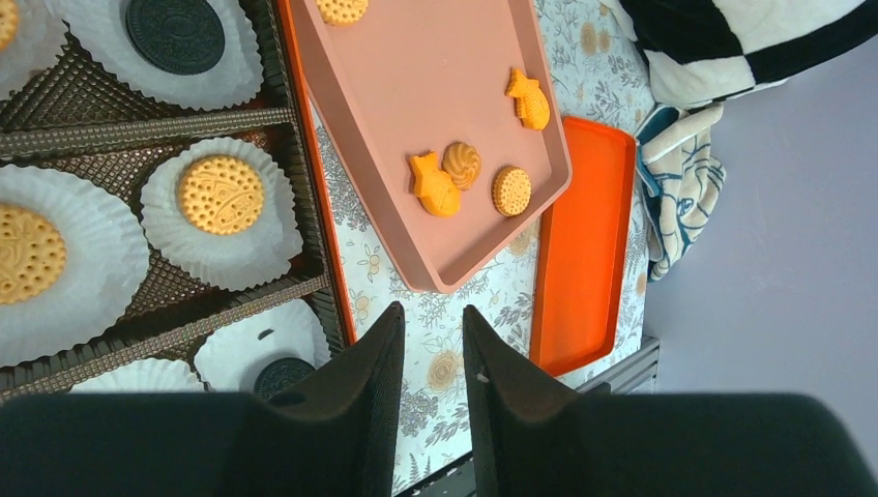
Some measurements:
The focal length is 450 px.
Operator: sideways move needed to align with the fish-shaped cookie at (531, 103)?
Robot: Right by 89 millimetres
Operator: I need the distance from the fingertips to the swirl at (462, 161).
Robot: Approximately 254 millimetres
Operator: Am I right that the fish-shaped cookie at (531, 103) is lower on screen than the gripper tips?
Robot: No
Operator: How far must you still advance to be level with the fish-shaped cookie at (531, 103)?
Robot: Approximately 306 millimetres
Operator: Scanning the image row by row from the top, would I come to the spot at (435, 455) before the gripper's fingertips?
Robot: No
